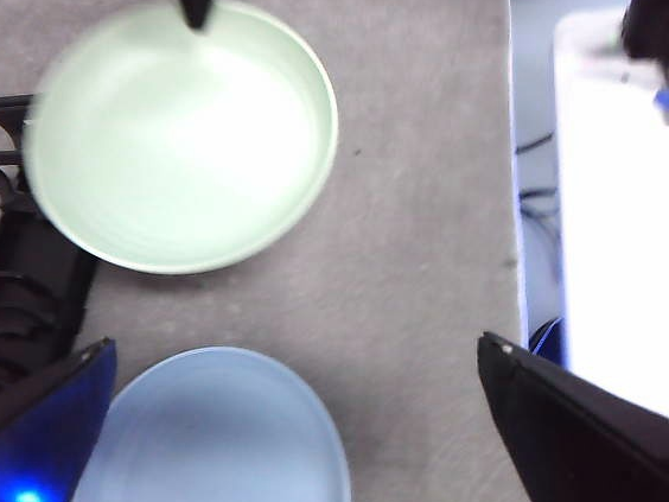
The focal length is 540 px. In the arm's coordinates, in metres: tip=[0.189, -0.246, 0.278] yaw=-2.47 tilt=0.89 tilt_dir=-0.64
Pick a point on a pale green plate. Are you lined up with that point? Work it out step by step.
Pale green plate: pixel (179, 147)
Spot straight below the gripper: (424, 468)
Gap right in the picture ~ -0.131 m
Gap up in the picture ~ 0.203 m
Picture right, in the arm's axes = (cos(yaw), sin(yaw)) = (cos(-2.47), sin(-2.47)) = (-0.783, -0.622)
Picture up, in the arm's axes = (-sin(yaw), cos(yaw)) = (0.622, -0.783)
Move = gap right * picture right + gap up * picture up = -0.131 * (-0.783, -0.622) + 0.203 * (0.622, -0.783) = (0.229, -0.077) m
Target = tip + move = (0.189, -0.246) + (0.229, -0.077) = (0.418, -0.323) m
Distance to move = sqrt(0.229**2 + (-0.077)**2) = 0.242 m
Lined up (within 0.02 m)? 0.242 >= 0.02, so no
